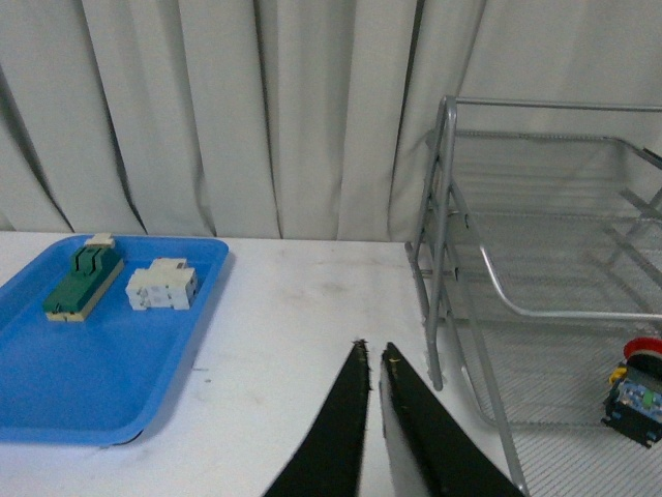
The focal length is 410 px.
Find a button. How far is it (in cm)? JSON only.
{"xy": [636, 389], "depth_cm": 28.6}
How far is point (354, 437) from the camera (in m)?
0.068
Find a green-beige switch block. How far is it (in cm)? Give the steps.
Pixel: (82, 281)
Opposite edges: (55, 320), (113, 240)
Size in the image = √((113 - 55)² + (320 - 240)²) = 99 px
True size ≈ 12.8 cm
Distance from the camera = focal length · true size / size in the image = 410 · 12.8 / 99 = 53.0 cm
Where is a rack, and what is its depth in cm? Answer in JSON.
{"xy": [444, 238], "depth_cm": 43.5}
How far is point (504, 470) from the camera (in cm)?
34.0
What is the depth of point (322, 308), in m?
0.546
